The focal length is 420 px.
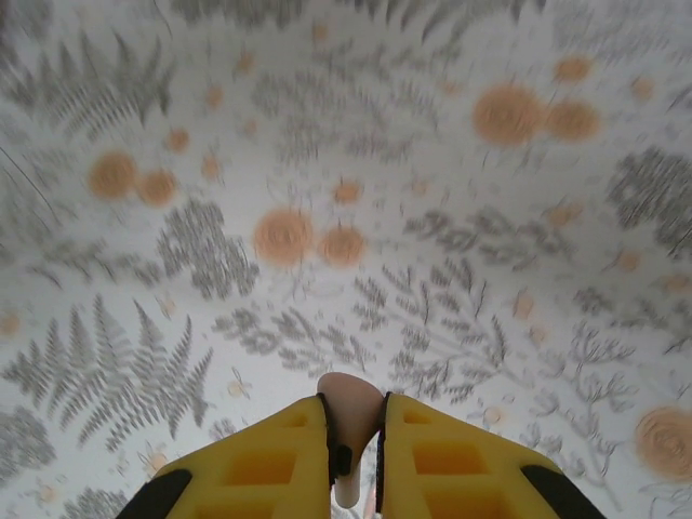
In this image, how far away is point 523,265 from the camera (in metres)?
0.26

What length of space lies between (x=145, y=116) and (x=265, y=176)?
11.5 cm

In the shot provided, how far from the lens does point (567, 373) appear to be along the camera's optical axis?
0.807 feet

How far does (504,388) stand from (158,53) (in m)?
0.36

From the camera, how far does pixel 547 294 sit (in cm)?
25.7

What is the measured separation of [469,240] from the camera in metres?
0.27

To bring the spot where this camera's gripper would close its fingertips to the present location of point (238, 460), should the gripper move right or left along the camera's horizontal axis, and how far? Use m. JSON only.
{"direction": "left", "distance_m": 0.019}

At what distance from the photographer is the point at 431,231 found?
10.84 inches

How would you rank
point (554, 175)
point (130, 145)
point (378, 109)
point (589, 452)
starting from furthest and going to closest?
point (130, 145), point (378, 109), point (554, 175), point (589, 452)

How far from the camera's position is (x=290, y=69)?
317 mm

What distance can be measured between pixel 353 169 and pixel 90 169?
0.674ft

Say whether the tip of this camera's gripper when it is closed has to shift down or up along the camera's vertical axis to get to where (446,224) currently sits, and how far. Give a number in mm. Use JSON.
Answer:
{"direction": "up", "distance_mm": 58}

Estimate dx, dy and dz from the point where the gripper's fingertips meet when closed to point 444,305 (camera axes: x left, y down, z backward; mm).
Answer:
(-59, -7, -171)

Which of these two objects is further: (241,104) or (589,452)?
(241,104)

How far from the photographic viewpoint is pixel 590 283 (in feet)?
0.84

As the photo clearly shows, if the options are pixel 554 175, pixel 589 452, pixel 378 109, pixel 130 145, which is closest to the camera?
pixel 589 452

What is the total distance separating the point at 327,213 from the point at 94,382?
19.7 cm

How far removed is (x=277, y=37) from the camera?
0.33m

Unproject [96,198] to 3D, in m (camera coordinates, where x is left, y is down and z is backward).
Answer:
(0.191, -0.046, -0.317)

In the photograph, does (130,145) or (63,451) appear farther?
(130,145)

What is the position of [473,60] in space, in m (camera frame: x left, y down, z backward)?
(-0.088, -0.141, -0.297)

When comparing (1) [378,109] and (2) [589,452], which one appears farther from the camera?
(1) [378,109]

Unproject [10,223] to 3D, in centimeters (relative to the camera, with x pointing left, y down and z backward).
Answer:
(26.3, -2.8, -32.3)

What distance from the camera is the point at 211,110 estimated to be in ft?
1.05

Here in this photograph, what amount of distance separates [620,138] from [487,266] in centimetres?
12.1

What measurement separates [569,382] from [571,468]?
0.155 feet

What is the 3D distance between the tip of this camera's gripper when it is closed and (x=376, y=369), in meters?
0.17
